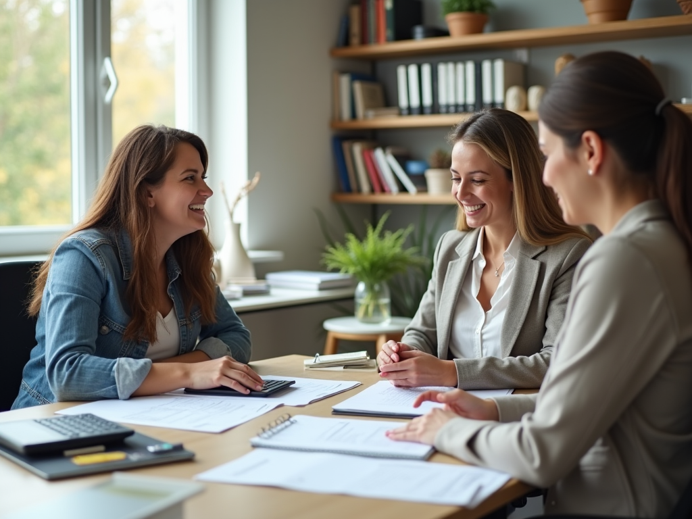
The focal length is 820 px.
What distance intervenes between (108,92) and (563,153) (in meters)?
2.58

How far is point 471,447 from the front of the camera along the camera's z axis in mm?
1289

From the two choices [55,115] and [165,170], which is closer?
[165,170]

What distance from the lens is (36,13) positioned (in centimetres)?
323

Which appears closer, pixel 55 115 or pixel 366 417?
pixel 366 417

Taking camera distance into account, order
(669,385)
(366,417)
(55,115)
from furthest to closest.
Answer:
(55,115), (366,417), (669,385)

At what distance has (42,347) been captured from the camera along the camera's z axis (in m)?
1.99

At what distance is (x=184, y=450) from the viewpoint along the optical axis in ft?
4.41

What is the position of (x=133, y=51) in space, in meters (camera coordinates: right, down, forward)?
(-0.93, -0.91, 3.61)

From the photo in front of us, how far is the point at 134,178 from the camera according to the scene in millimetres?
2100

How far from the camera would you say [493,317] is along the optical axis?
6.93 ft

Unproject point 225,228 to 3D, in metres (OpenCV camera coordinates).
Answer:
(-0.58, -0.15, 3.96)

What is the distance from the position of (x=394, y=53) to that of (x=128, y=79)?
4.52 feet

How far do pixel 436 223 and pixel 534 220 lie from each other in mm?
2236

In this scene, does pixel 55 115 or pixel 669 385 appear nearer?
pixel 669 385

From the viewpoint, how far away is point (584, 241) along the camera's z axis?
2.05 m

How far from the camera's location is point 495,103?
3895 mm

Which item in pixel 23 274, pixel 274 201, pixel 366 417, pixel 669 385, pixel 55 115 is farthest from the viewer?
pixel 274 201

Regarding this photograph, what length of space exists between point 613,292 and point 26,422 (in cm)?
100

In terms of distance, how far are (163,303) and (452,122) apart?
2221 mm

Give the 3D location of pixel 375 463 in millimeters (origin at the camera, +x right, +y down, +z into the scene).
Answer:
(46, 317, 1282)

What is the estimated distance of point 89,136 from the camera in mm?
3408

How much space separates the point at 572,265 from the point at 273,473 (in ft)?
3.48
